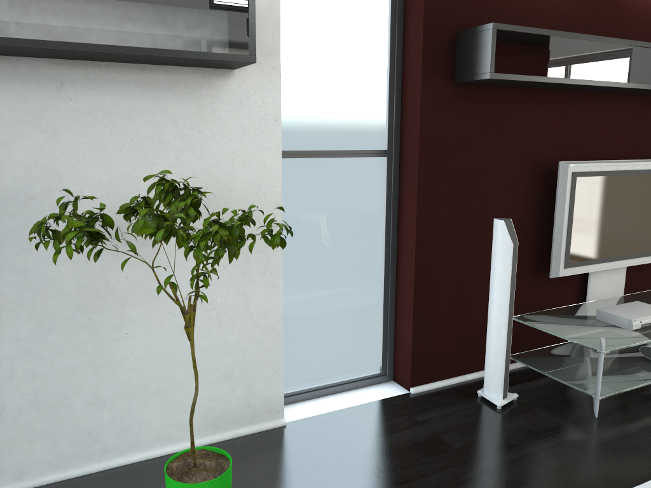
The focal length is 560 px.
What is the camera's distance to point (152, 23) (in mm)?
2331

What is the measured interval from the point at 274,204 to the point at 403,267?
1.07 metres

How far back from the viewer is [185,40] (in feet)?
7.88

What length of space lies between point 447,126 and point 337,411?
6.18 ft

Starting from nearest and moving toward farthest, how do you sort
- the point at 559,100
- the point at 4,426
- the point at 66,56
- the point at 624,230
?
the point at 66,56
the point at 4,426
the point at 559,100
the point at 624,230

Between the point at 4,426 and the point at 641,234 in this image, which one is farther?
the point at 641,234

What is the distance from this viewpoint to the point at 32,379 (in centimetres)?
264

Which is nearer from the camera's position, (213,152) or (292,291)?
(213,152)

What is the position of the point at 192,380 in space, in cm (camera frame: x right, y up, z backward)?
(-71, -73, -300)

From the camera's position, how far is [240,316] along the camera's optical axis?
3066mm

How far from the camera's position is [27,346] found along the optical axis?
260 centimetres

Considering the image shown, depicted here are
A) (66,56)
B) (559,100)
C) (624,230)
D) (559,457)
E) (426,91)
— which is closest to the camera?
(66,56)

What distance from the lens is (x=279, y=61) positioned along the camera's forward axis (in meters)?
2.92

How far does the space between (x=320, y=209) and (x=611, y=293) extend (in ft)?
8.30

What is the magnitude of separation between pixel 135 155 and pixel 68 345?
96 centimetres

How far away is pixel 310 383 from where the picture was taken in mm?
3601

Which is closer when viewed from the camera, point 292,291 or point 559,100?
point 292,291

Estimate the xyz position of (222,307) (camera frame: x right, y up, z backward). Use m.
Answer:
(-0.55, -0.34, -3.01)

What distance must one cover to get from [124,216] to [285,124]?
1.18 meters

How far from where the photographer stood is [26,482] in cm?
269

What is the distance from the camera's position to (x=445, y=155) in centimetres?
352

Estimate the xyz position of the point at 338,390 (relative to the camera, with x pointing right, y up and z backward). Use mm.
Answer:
(85, -959, -3690)

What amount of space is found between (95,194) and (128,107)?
0.43 meters
